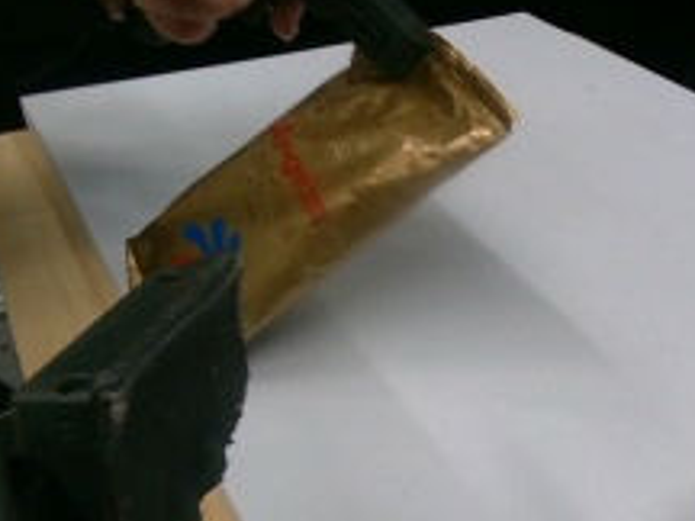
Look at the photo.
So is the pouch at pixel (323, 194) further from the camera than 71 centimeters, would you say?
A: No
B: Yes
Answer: A
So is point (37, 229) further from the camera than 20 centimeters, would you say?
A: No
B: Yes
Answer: B
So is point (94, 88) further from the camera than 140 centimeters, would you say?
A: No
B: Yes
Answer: A
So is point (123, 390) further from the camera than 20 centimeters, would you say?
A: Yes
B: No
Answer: B
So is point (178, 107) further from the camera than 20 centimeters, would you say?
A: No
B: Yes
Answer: B
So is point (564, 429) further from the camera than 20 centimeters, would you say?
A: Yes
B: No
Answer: A
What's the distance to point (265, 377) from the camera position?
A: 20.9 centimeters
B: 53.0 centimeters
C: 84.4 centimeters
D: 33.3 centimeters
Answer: D
